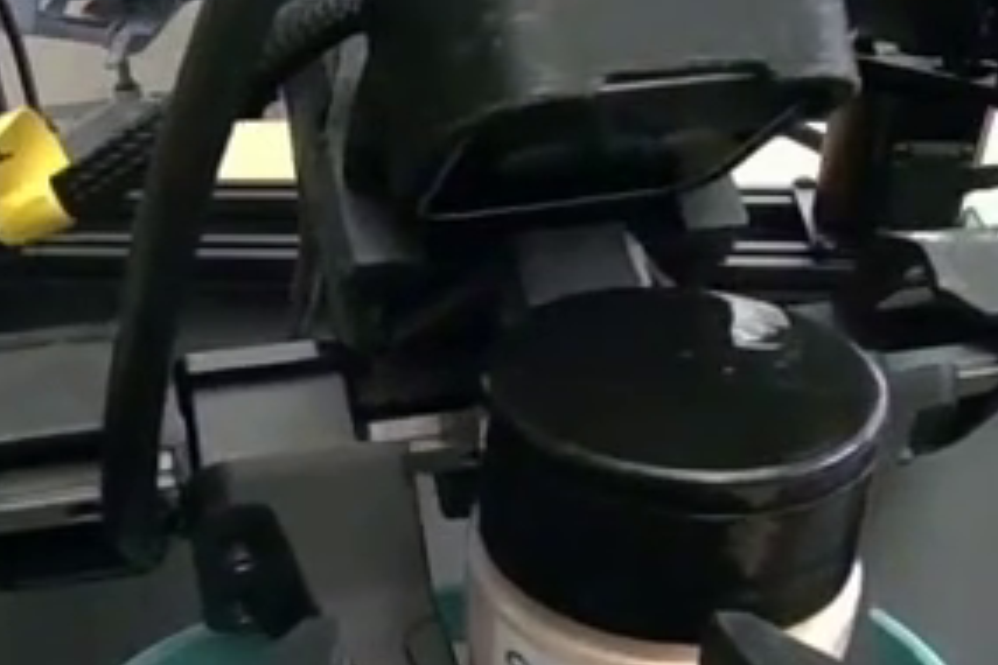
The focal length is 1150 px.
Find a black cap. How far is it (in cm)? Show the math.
Pixel: (684, 407)
Edge pixels: (489, 451), (867, 479)
Apparent size = sqrt((867 - 489)^2 + (479 - 451)^2) = 379 px
Physical size ≈ 4.1 cm
Depth = focal length * physical size / apparent size = 1150 * 4.1 / 379 = 12.4 cm
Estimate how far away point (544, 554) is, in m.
0.129
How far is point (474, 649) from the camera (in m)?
0.145
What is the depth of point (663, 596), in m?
0.123
